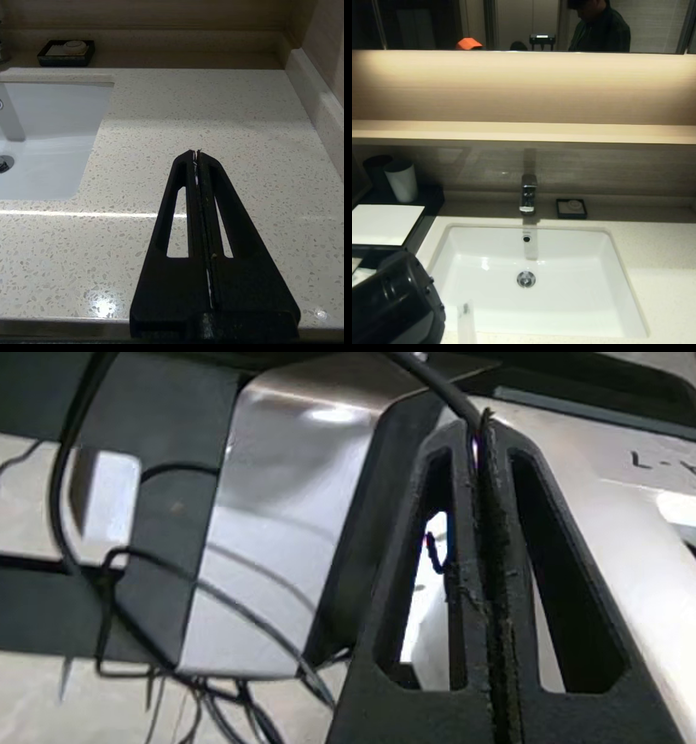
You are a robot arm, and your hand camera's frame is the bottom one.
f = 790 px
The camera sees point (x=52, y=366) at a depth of 11 in.
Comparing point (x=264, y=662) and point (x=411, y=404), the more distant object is point (x=264, y=662).
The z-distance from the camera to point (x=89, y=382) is 10 in.
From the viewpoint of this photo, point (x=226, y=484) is 12 in away.
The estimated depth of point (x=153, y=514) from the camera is 12 in.
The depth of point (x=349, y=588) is 13 in.
